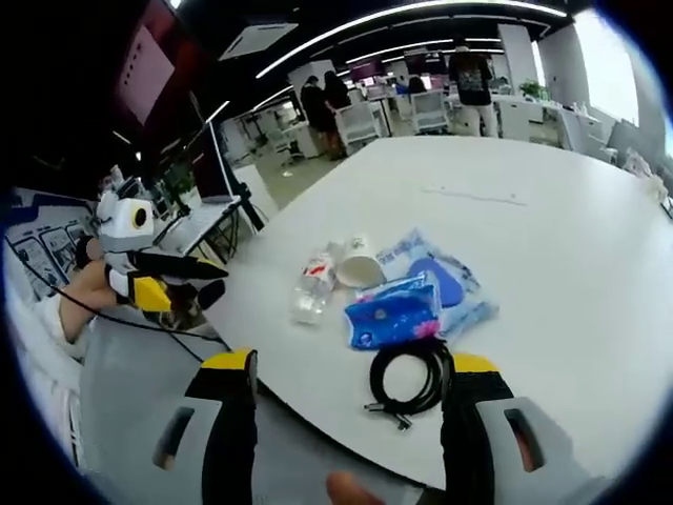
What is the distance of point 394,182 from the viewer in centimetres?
65.3

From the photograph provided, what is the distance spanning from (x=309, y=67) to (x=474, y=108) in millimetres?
4488

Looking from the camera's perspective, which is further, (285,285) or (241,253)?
(241,253)

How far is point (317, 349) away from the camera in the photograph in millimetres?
325

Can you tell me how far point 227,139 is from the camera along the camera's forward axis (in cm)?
462.7

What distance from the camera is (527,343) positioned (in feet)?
0.70

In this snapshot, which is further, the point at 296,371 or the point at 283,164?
the point at 283,164

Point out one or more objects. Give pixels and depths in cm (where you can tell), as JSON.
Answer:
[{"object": "blue packet", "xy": [393, 312], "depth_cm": 30.9}, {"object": "clear bag", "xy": [447, 284]}, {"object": "cup", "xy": [360, 271], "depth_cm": 37.8}, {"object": "cable", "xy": [412, 377]}]

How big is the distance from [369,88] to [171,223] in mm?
3290

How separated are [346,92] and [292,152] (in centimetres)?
211.9

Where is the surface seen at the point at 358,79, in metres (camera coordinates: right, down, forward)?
(0.182, -2.782, 2.673)

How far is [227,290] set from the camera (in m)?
0.52

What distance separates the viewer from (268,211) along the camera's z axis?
2209mm

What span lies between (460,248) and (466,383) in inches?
14.25

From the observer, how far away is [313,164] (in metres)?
3.77

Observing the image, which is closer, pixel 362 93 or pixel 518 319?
pixel 518 319

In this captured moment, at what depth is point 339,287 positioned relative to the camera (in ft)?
1.34

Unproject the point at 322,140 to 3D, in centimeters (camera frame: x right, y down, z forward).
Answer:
(-40.3, -194.4, 334.8)
